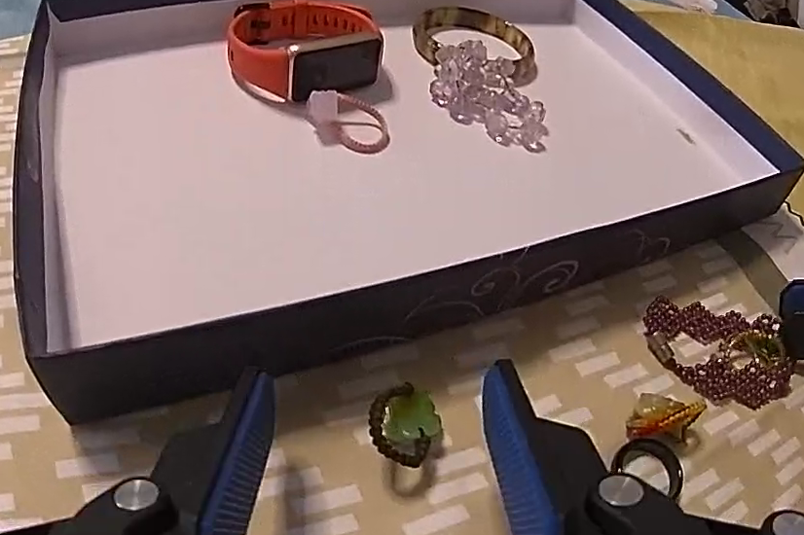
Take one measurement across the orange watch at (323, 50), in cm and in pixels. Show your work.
Physical span ≈ 6.3 cm
Endpoints: (228, 50), (383, 50)
Span in the image = 383 − 228 = 155 px
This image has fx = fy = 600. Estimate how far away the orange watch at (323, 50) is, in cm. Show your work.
Distance = focal length × physical span / span in the image = 600 × 6.3 / 155 = 24.4 cm
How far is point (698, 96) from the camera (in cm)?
27.4
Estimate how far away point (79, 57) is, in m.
0.24
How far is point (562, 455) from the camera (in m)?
0.09
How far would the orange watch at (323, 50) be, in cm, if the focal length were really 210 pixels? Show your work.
Distance = focal length × physical span / span in the image = 210 × 6.3 / 155 = 8.5 cm
